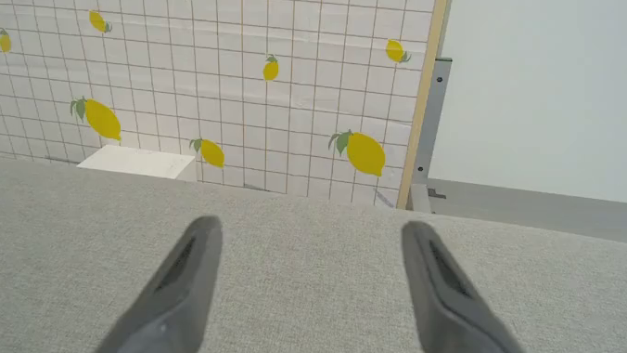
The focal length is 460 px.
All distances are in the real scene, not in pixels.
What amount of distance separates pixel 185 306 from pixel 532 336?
0.296m

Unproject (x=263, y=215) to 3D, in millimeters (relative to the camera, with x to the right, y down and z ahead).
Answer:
(-46, 36, 417)

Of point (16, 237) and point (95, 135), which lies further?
point (95, 135)

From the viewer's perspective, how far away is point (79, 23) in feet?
2.984

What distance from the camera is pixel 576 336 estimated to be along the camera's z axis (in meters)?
0.318

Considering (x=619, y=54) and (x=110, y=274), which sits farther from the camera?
(x=619, y=54)

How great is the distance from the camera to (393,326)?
0.301m

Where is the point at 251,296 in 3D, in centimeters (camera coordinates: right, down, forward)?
(-4.3, 8.4, 31.6)

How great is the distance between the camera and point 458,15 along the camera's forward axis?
974 mm

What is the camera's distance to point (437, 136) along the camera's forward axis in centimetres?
110.2

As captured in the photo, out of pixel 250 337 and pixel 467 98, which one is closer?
pixel 250 337

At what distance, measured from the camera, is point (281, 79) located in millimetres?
900

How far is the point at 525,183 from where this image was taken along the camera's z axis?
44.19 inches

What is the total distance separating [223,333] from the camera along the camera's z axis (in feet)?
0.930

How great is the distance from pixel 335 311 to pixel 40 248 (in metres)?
0.232

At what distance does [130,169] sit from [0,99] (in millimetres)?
391

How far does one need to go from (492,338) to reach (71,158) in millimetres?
1141

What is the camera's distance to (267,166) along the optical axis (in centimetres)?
99.4

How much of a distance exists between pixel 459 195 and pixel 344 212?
0.796 metres

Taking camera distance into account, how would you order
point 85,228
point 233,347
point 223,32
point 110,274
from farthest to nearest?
point 223,32 → point 85,228 → point 110,274 → point 233,347

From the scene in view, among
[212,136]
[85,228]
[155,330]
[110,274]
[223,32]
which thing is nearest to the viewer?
[155,330]

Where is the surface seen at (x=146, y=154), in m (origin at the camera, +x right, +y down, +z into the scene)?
(-0.374, -0.049, 1.006)

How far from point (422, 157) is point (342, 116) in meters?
0.295
